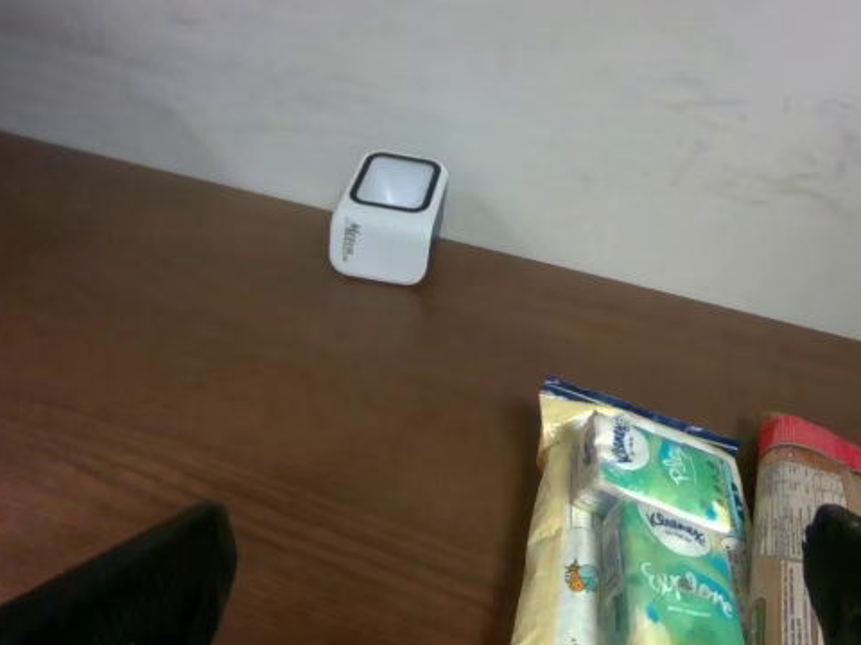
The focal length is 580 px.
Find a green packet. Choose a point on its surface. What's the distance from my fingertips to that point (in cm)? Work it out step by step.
Where the fingertips would meet: at (515, 533), depth ≈ 9.5 cm
Green packet: at (668, 579), depth ≈ 23.6 cm
Ahead = object depth - fingertip depth = 23.6 - 9.5 = 14.1 cm
Right of the fingertips ≈ 6.2 cm
Down from the fingertips ≈ 7.1 cm
Distance = sqrt(ahead^2 + right^2 + down^2) = sqrt(14.1^2 + 6.2^2 + 7.1^2) = 17.0 cm
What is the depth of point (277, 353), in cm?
41.7
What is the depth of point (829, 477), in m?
0.328
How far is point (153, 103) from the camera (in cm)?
67.0
